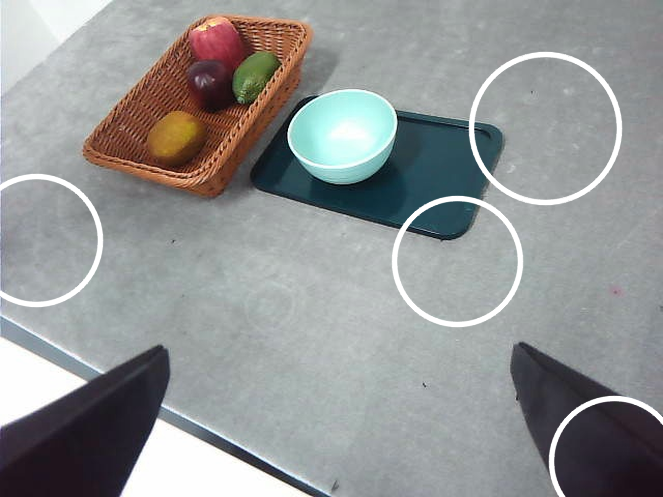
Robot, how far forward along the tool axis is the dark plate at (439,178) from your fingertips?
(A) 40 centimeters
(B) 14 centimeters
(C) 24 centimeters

(A) 40 centimeters

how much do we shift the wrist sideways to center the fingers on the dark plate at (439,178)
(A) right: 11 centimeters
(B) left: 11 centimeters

(A) right: 11 centimeters

